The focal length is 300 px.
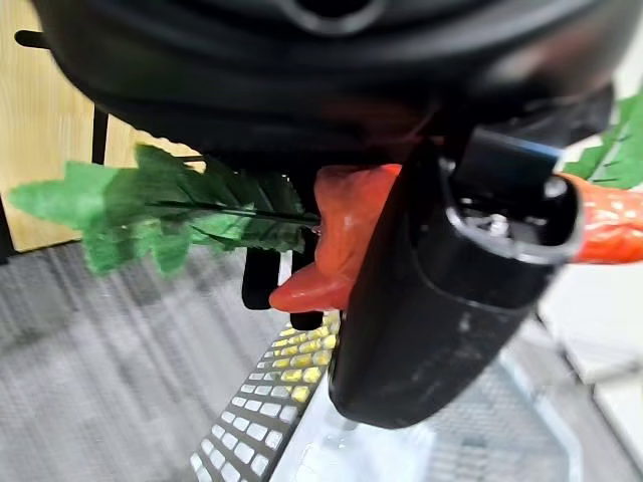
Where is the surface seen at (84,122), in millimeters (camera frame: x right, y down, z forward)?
(-319, -164, 384)

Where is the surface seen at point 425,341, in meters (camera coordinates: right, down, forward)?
(0.016, 0.017, 0.056)

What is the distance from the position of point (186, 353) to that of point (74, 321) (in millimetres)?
208

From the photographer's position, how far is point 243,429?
26.6 cm

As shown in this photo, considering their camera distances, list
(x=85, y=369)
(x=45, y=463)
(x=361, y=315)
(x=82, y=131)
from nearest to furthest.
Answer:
(x=361, y=315) < (x=82, y=131) < (x=45, y=463) < (x=85, y=369)

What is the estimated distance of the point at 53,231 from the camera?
523 mm

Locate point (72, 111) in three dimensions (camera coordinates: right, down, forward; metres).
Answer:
(-0.317, -0.167, 0.363)

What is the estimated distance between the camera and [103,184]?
0.10 metres

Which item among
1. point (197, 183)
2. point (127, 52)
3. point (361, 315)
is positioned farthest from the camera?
point (197, 183)

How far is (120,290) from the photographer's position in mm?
636

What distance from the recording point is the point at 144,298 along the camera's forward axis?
2.147ft

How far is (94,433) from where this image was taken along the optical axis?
0.52 metres

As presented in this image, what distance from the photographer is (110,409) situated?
543mm

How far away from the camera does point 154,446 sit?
0.55 meters

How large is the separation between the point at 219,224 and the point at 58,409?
63.7cm

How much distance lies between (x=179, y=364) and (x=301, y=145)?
0.71 metres

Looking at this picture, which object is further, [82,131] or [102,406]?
[102,406]

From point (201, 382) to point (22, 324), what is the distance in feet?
1.06

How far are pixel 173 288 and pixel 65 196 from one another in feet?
2.24

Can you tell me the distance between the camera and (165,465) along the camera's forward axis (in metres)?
0.55

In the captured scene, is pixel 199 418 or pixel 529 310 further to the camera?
pixel 199 418

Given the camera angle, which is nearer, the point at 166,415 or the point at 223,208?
the point at 223,208

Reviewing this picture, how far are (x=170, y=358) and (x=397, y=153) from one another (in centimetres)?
71.3
